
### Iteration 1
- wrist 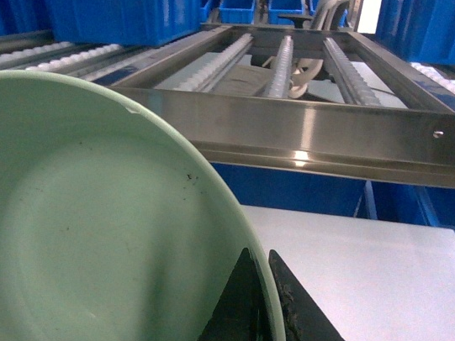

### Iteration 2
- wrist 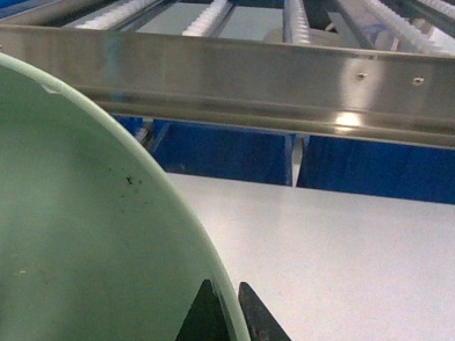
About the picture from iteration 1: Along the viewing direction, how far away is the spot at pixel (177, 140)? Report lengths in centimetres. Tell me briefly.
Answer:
The depth of the spot at pixel (177, 140) is 7.8 cm.
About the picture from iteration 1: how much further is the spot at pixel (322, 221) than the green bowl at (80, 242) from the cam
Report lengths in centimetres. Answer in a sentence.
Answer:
The range offset of the spot at pixel (322, 221) beyond the green bowl at (80, 242) is 39.7 cm.

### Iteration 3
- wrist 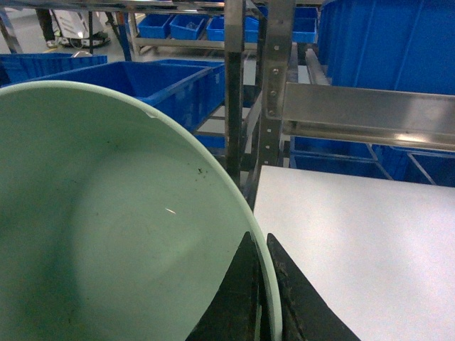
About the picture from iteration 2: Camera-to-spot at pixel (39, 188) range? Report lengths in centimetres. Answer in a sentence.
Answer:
Along the camera's viewing axis, the spot at pixel (39, 188) is 10.7 cm out.

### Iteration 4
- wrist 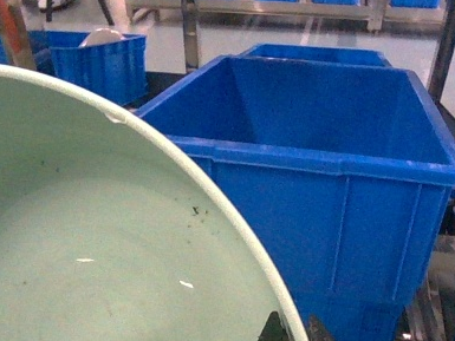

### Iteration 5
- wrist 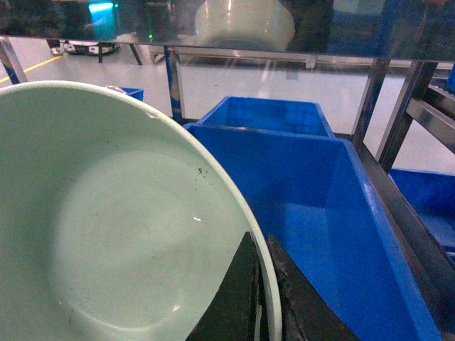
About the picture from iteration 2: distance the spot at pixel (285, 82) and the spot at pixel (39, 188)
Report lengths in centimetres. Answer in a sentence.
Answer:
The straight-line distance between the spot at pixel (285, 82) and the spot at pixel (39, 188) is 46.0 cm.
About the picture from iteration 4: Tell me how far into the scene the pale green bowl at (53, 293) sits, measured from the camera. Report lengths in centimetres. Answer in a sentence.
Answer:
From the look of it, the pale green bowl at (53, 293) is 11.9 cm from the camera.
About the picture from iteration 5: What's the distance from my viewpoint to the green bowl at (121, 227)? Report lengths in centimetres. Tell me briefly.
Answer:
The depth of the green bowl at (121, 227) is 11.9 cm.
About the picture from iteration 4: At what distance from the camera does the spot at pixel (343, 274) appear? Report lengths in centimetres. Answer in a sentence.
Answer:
From the lens, the spot at pixel (343, 274) is about 50.6 cm away.
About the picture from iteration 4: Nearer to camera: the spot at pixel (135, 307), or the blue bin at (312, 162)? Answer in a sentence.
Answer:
Depth-wise, of the spot at pixel (135, 307) and the blue bin at (312, 162), the nearer is the spot at pixel (135, 307).
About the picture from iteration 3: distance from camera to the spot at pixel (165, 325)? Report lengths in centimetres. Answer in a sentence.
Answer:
The spot at pixel (165, 325) is at a depth of 11.1 cm.
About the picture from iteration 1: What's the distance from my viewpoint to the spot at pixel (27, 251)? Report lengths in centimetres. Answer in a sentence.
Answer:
The range from the camera to the spot at pixel (27, 251) is 12.6 cm.
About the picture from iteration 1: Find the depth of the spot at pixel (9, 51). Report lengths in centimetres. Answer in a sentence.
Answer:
The z-distance from the camera to the spot at pixel (9, 51) is 87.1 cm.
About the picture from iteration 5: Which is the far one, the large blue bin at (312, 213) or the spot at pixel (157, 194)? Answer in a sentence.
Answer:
For the large blue bin at (312, 213) versus the spot at pixel (157, 194), the deeper object is the large blue bin at (312, 213).
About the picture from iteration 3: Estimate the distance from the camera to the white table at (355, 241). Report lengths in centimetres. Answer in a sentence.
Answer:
From where the picture was taken, the white table at (355, 241) is about 47.0 cm away.
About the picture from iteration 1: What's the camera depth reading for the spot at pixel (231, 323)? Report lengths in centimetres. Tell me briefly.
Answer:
The spot at pixel (231, 323) sits 6.8 cm from the camera.
